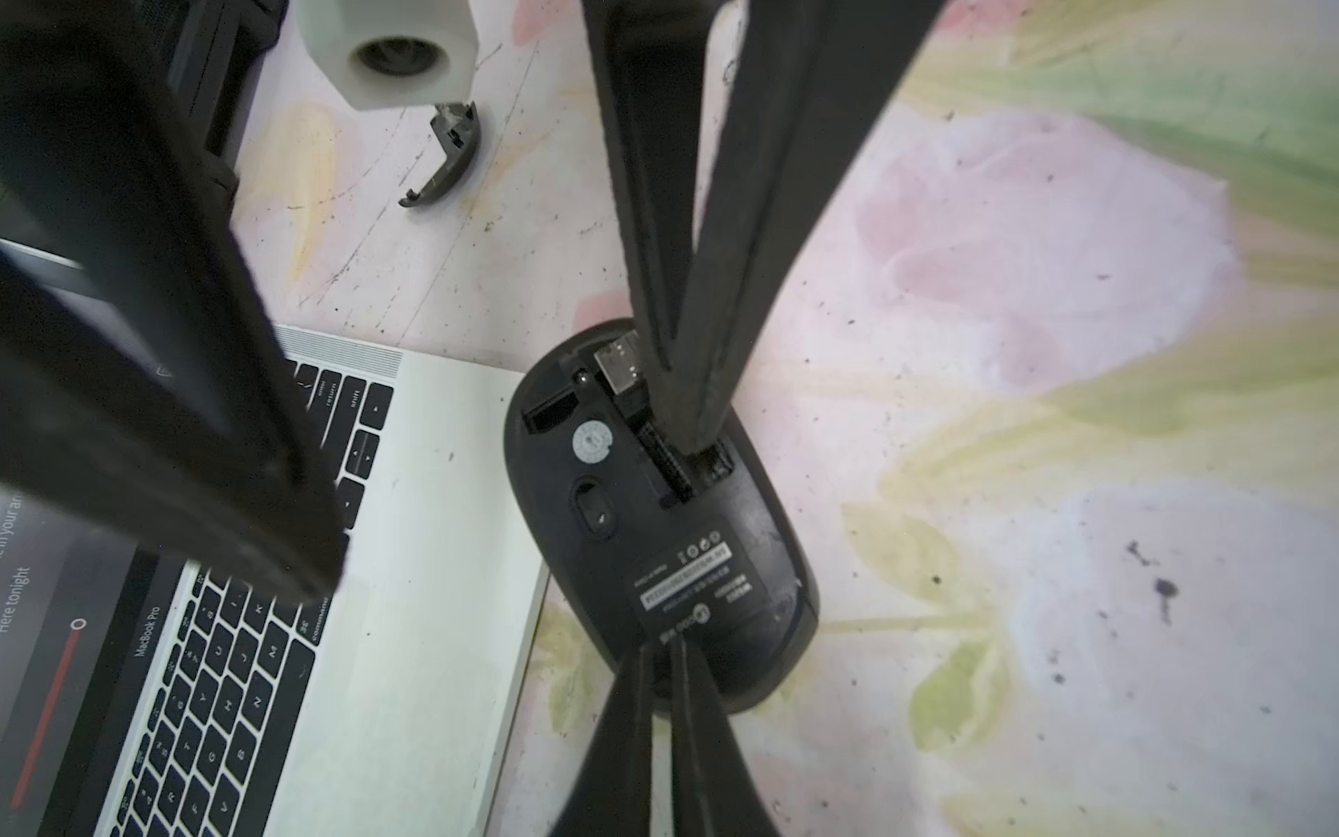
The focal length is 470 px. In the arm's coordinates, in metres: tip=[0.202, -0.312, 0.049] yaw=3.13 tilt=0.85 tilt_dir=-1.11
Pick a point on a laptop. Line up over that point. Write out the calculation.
Laptop: at (202, 707)
Where the gripper would land: (661, 672)
Error right in the image ≈ -0.232 m
Error up in the image ≈ -0.039 m
Image right, in the arm's axes = (cos(yaw), sin(yaw)) = (cos(3.13), sin(3.13)) = (-1.000, 0.012)
Image up, in the arm's axes = (-sin(yaw), cos(yaw)) = (-0.012, -1.000)
Move = error right × image right + error up × image up = -0.232 × (-1.000, 0.012) + (-0.039) × (-0.012, -1.000) = (0.232, 0.036) m
Goal = tip + move = (0.202, -0.312) + (0.232, 0.036) = (0.434, -0.276) m
Distance to move = √(0.232² + 0.036²) = 0.235 m
Lined up to begin with (within 0.02 m)? 0.235 ≥ 0.02, so no
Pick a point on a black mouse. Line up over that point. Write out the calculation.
Black mouse: at (662, 533)
Where the gripper would land: (661, 672)
Error right in the image ≈ -0.002 m
Error up in the image ≈ 0.026 m
Image right, in the arm's axes = (cos(yaw), sin(yaw)) = (cos(3.13), sin(3.13)) = (-1.000, 0.012)
Image up, in the arm's axes = (-sin(yaw), cos(yaw)) = (-0.012, -1.000)
Move = error right × image right + error up × image up = -0.002 × (-1.000, 0.012) + 0.026 × (-0.012, -1.000) = (0.002, -0.026) m
Goal = tip + move = (0.202, -0.312) + (0.002, -0.026) = (0.204, -0.338) m
Distance to move = √(0.002² + (-0.026)²) = 0.026 m
Lined up to begin with (within 0.02 m)? 0.026 ≥ 0.02, so no
